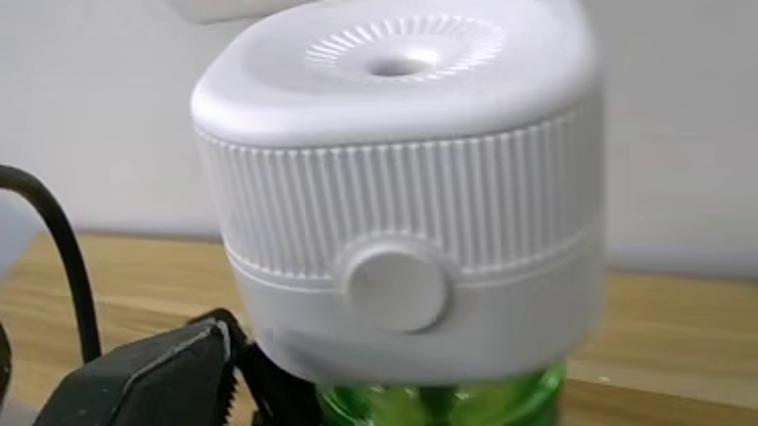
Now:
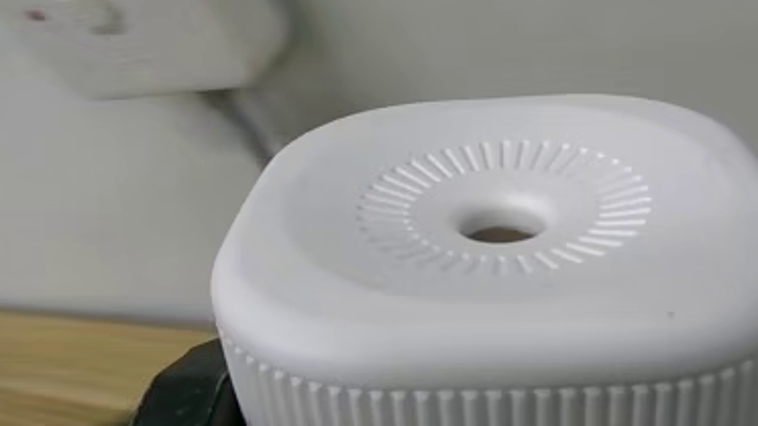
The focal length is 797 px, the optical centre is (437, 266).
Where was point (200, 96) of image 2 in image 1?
hidden
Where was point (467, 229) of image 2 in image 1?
moved
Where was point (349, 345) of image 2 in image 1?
moved
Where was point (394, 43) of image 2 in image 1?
out of view
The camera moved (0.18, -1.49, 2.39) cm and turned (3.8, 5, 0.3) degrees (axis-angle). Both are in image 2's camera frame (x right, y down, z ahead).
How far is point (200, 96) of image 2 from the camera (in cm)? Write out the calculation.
In image 1: hidden, so can't triangulate
Depth ≈ 27.8 cm
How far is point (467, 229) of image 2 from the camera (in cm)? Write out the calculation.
In image 1: it moved, so can't triangulate
Depth ≈ 8.4 cm
